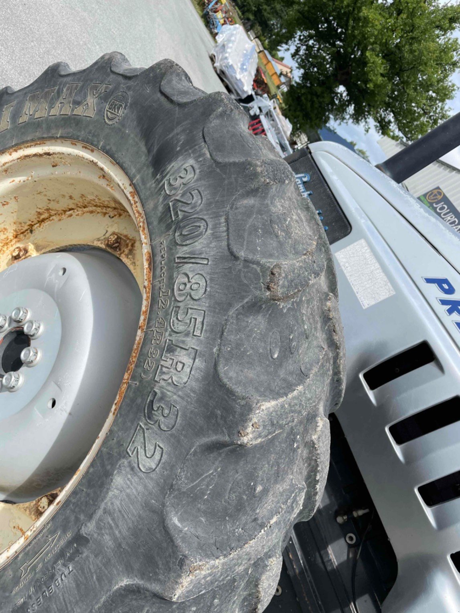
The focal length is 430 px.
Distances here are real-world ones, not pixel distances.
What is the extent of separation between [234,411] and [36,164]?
1119mm

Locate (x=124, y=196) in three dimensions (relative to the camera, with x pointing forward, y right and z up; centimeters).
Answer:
(121, -30, 31)

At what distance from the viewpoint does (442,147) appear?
8.83 feet

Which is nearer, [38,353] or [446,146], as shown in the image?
[38,353]

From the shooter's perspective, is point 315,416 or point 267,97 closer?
point 315,416

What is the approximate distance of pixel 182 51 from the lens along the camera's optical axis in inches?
284

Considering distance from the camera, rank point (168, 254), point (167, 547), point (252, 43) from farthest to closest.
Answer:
point (252, 43) → point (168, 254) → point (167, 547)

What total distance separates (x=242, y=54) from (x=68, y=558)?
11.9 m

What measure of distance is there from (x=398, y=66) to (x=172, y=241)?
13528 millimetres

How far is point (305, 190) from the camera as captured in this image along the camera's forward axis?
2463mm

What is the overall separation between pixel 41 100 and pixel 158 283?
35.8 inches

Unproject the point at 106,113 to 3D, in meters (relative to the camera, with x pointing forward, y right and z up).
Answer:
(1.25, -0.36, 0.57)

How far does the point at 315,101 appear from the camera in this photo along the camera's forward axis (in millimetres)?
13211

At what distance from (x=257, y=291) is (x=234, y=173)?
313 millimetres

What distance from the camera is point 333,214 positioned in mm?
2207

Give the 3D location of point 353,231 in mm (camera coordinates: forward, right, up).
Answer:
(2041, 595, 361)

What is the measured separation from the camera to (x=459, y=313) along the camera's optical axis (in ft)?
5.43

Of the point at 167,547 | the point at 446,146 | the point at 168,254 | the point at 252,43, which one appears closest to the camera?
the point at 167,547

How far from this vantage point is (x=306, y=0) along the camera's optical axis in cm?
1263

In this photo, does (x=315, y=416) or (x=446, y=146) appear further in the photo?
(x=446, y=146)

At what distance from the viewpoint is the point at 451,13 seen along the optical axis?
12.1m

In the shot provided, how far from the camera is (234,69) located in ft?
33.6

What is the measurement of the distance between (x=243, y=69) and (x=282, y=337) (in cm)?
1127
